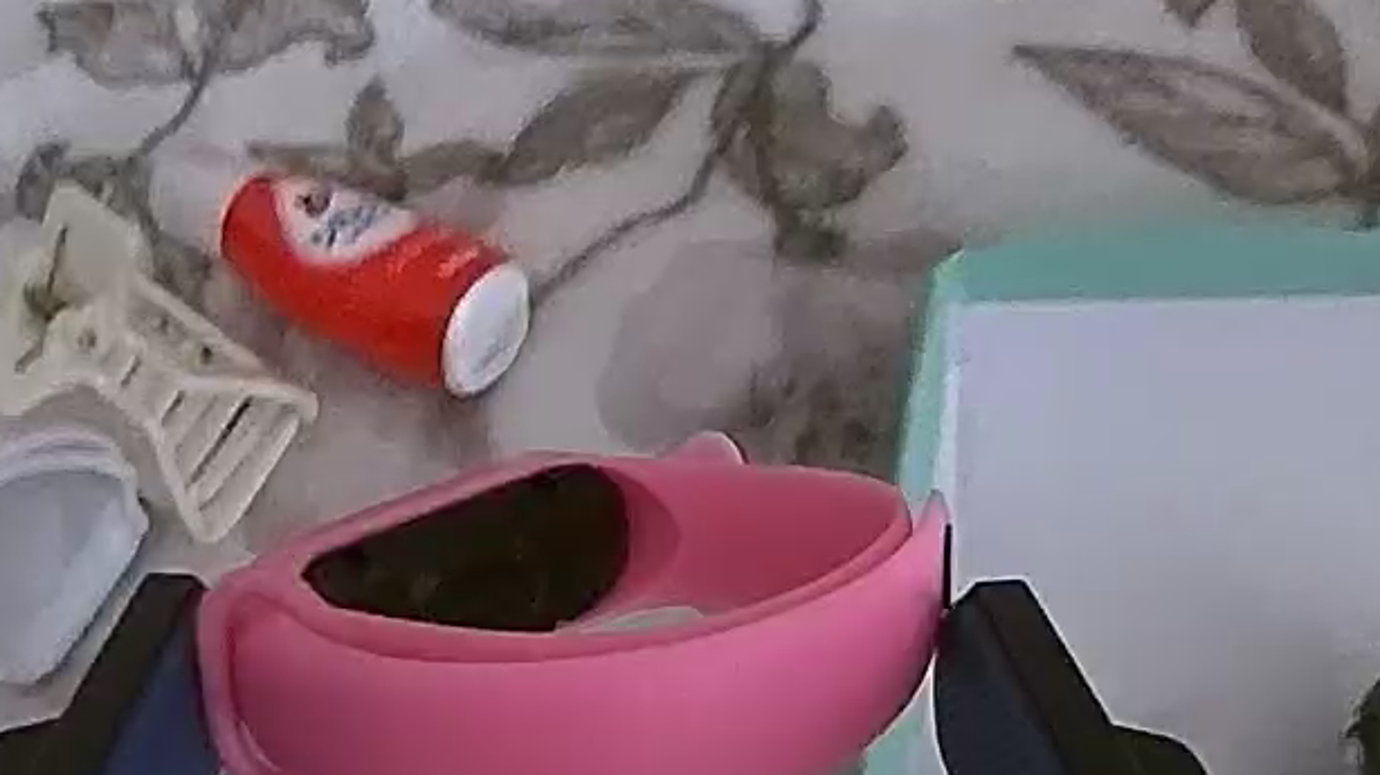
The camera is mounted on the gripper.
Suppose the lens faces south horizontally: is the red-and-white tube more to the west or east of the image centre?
east
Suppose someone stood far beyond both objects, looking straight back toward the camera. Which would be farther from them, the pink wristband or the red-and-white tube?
the pink wristband
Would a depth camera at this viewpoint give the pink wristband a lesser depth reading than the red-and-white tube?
yes
